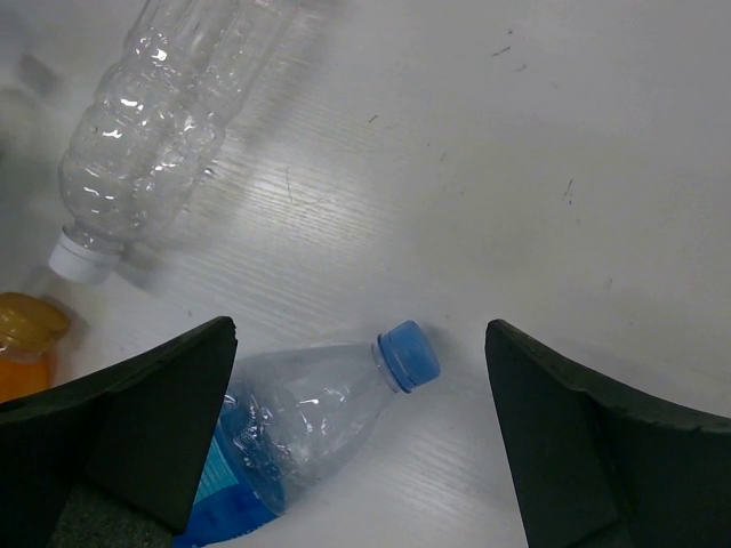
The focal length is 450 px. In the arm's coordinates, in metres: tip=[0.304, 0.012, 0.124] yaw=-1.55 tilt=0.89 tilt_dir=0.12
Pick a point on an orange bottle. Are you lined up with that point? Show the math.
Orange bottle: pixel (31, 324)
Going straight down, the gripper lands at: (391, 307)
Gap right in the image ≈ -0.207 m
Gap up in the image ≈ -0.012 m
Image right, in the arm's axes = (cos(yaw), sin(yaw)) = (cos(-1.55), sin(-1.55)) = (0.021, -1.000)
Image up, in the arm's axes = (-sin(yaw), cos(yaw)) = (1.000, 0.021)
Move = gap right × image right + gap up × image up = -0.207 × (0.021, -1.000) + (-0.012) × (1.000, 0.021) = (-0.016, 0.207) m
Goal = tip + move = (0.304, 0.012) + (-0.016, 0.207) = (0.288, 0.219) m
Length of the move = √((-0.016)² + 0.207²) = 0.208 m
Lined up (within 0.02 m)? 0.208 ≥ 0.02, so no
